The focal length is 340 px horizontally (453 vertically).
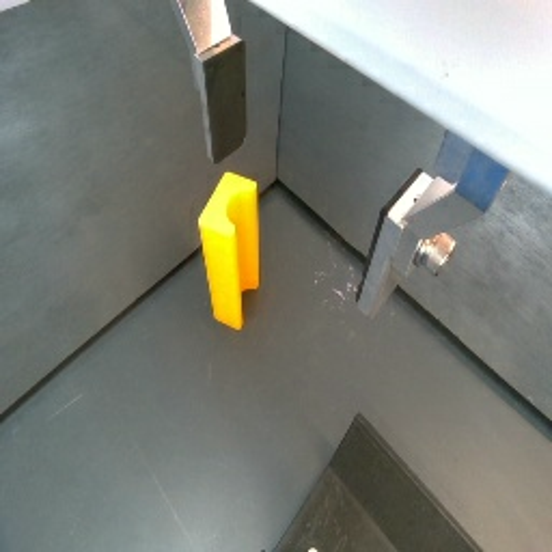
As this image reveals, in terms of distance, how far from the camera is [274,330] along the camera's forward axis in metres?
0.325

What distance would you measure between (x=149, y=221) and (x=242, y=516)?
0.218 metres

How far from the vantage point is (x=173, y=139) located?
34.5cm

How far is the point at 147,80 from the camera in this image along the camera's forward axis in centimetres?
33.0

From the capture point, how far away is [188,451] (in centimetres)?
27.2

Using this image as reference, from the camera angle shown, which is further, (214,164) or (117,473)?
(214,164)

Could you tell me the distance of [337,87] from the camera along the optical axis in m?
0.376

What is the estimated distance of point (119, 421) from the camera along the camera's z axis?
0.283 m

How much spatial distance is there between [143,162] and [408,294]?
0.909 ft

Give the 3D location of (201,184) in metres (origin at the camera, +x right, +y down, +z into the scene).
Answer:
(-0.073, -0.076, 0.361)

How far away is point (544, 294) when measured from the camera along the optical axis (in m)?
0.275

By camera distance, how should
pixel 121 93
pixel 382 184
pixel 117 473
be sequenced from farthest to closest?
pixel 382 184
pixel 121 93
pixel 117 473

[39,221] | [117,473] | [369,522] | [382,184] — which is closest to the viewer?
[369,522]

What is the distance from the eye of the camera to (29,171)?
282 mm

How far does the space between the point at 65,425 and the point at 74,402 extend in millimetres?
16

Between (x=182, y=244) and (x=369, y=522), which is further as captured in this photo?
(x=182, y=244)

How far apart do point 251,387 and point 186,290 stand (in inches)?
4.13

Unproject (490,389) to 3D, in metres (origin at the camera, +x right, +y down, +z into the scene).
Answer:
(0.197, 0.074, 0.298)

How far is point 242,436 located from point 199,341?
0.263 ft

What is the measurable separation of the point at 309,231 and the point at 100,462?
262 millimetres

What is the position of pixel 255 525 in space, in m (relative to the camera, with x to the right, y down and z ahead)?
(-0.010, 0.137, 0.248)

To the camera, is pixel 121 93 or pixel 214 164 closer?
pixel 121 93

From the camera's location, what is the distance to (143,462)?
26.8 cm
